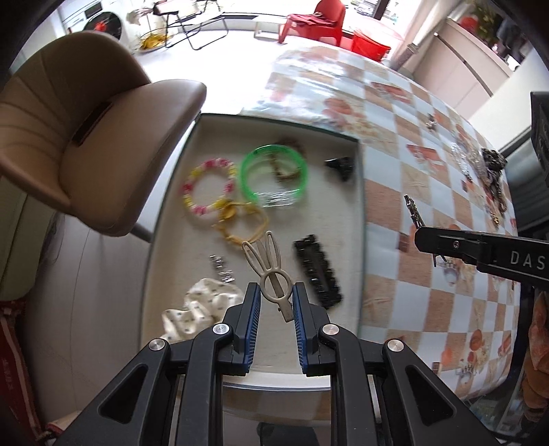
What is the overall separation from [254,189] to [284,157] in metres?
0.060

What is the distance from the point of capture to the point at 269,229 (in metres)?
0.229

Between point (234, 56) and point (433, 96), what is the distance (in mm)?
1432

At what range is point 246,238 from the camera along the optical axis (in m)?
0.223

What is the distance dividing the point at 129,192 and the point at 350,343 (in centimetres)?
46.0

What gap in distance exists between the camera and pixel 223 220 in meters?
0.221

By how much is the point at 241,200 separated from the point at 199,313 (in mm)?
129

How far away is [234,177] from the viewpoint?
0.226 m

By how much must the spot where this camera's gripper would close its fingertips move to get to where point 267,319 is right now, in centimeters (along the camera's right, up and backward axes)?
(-0.9, -5.2, -7.4)

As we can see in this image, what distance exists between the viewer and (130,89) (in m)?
0.435

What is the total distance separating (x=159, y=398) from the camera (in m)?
0.043

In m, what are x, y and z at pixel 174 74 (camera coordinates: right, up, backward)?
(-0.732, 1.138, -1.054)

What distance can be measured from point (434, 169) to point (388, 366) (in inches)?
15.19

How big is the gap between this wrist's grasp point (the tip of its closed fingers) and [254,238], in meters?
0.098

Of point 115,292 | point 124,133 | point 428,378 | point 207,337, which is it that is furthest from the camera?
point 115,292

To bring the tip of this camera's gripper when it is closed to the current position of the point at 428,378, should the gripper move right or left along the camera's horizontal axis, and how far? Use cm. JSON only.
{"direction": "right", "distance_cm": 5.1}

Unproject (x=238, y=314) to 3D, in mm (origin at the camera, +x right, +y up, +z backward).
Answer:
(-17, -37, -91)

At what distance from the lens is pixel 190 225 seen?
0.722 ft

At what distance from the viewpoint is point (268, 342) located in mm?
198

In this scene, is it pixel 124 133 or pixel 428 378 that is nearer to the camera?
pixel 428 378

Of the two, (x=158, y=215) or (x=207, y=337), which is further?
(x=158, y=215)

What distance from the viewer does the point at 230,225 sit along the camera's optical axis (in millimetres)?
224

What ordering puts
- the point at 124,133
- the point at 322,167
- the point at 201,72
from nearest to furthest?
the point at 322,167, the point at 124,133, the point at 201,72

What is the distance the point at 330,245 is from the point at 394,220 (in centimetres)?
10.6

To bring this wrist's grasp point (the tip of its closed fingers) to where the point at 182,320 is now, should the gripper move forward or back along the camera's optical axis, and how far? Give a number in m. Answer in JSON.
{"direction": "forward", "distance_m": 0.025}

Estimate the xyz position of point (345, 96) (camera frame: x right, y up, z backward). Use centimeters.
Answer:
(12.5, 25.4, -31.6)

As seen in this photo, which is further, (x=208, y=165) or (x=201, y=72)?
(x=201, y=72)
